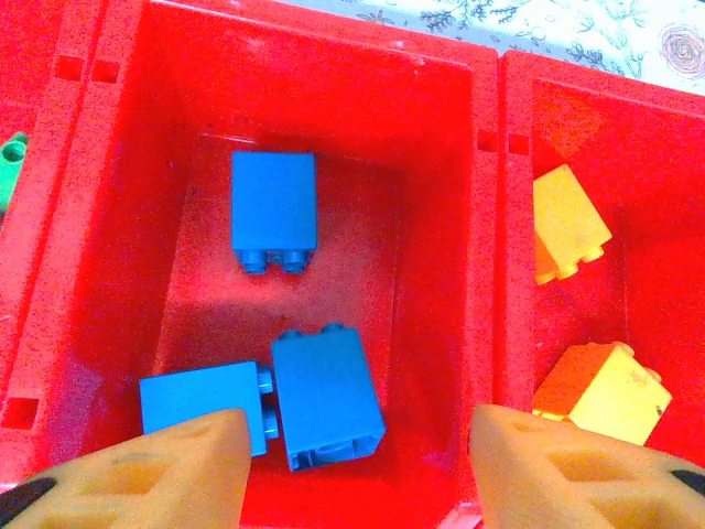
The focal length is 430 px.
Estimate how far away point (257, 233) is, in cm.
16.0
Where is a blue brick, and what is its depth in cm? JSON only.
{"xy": [328, 407], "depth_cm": 15.1}
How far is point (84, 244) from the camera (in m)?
0.107
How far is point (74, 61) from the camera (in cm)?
11.6
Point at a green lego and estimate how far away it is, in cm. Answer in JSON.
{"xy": [13, 151], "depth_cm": 15.3}
